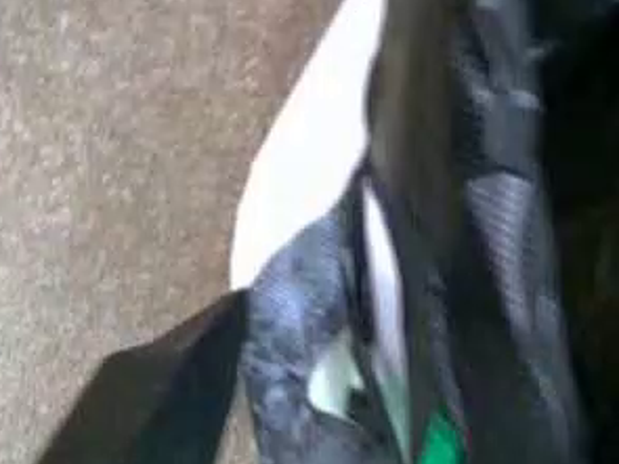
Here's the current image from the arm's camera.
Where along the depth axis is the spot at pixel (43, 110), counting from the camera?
34cm
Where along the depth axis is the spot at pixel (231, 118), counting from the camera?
37cm
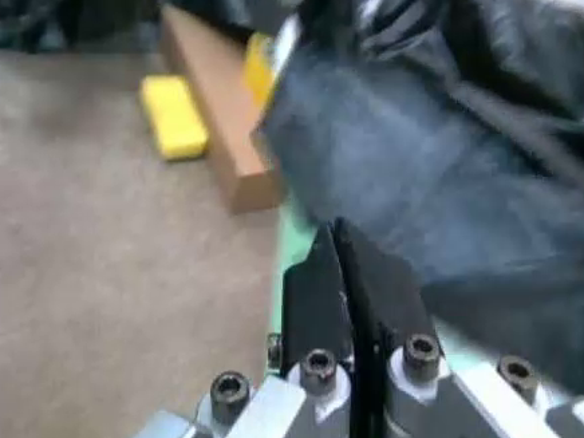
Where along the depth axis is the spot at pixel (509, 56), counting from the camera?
29cm
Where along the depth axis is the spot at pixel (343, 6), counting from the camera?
25cm
